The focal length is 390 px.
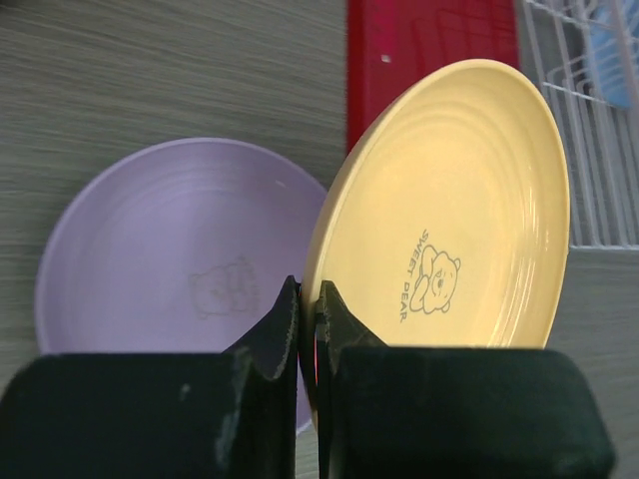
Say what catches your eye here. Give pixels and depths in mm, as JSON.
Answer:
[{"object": "red mat", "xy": [429, 30], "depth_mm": 397}, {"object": "lilac plate", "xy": [171, 240], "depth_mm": 253}]

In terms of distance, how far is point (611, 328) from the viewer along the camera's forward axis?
1.512 feet

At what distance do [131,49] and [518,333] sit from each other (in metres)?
0.311

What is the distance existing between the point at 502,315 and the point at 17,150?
300mm

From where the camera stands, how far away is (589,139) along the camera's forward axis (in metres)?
0.520

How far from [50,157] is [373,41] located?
0.275m

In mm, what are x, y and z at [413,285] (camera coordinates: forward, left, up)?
(187, -44, -21)

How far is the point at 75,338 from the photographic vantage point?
220 millimetres

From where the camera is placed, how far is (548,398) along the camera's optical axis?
0.032 metres

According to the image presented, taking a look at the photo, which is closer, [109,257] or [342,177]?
[342,177]

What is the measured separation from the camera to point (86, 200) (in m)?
0.216

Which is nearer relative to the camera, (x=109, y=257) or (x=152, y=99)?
(x=109, y=257)

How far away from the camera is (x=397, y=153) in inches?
6.50

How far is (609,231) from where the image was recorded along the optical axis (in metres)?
0.500

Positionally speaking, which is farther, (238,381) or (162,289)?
(162,289)

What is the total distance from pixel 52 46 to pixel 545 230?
322 mm

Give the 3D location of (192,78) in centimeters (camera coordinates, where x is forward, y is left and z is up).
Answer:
(28.1, 9.2, 11.8)

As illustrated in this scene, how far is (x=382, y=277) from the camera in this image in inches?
6.80
